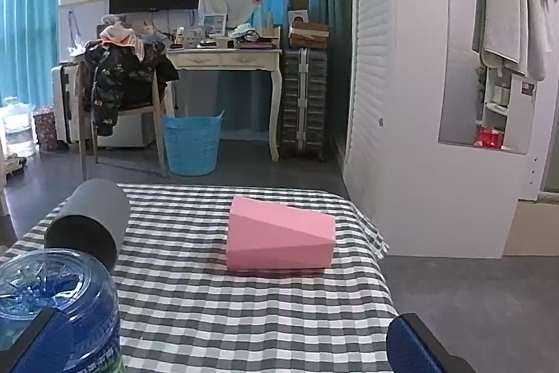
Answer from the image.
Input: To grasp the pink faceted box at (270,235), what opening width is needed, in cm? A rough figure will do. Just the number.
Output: 6
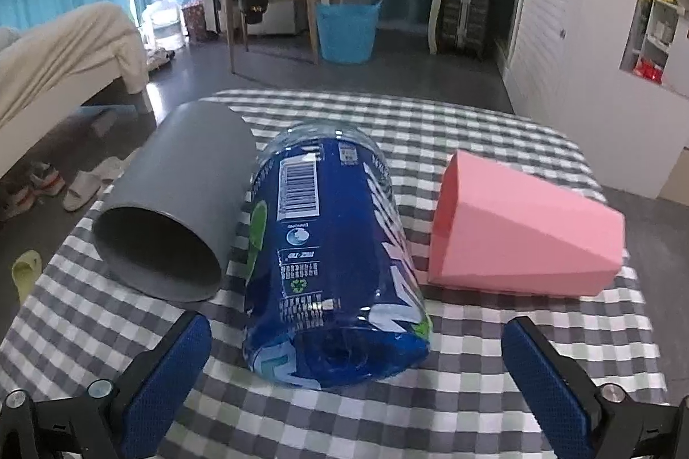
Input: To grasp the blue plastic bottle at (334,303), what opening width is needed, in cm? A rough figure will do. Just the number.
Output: 6
